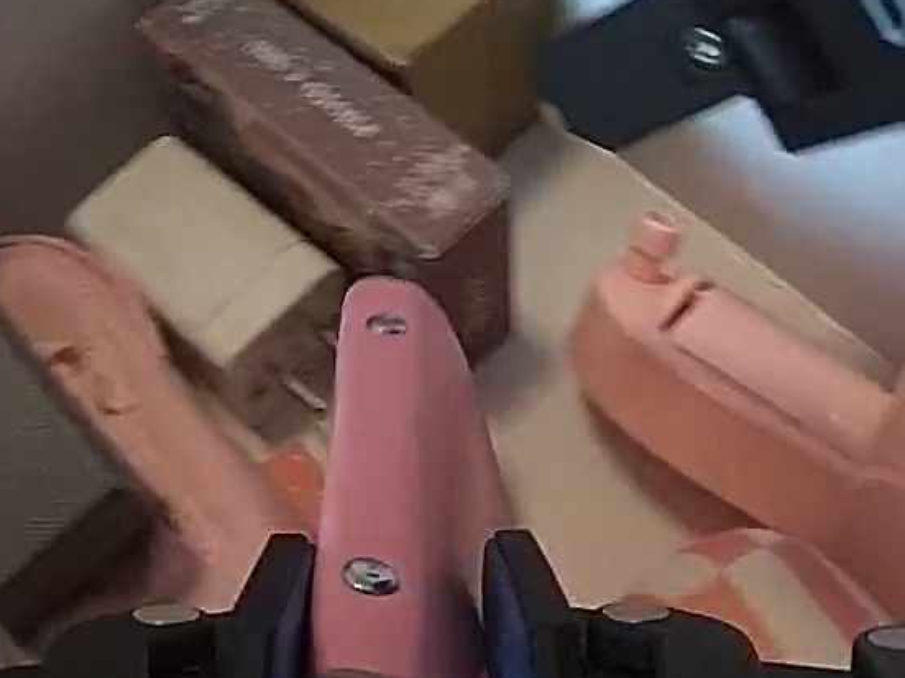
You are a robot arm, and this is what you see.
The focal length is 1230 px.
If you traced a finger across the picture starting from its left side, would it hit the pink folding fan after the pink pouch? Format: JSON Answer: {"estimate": "yes"}
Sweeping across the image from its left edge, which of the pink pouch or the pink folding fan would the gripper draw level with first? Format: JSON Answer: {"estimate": "the pink pouch"}
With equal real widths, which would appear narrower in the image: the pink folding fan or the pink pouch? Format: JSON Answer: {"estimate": "the pink pouch"}
